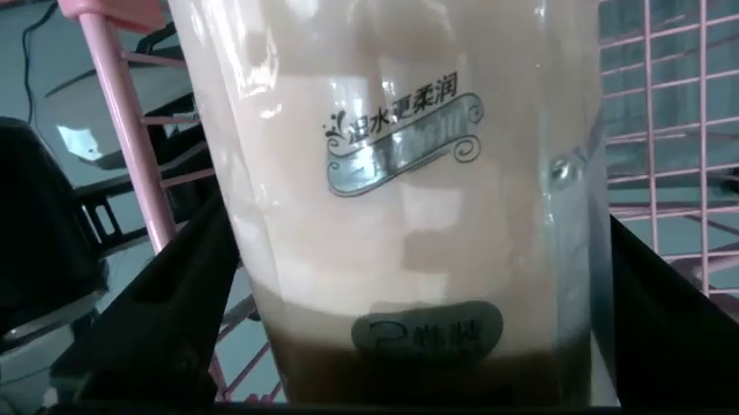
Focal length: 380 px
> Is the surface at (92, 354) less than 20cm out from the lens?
Yep.
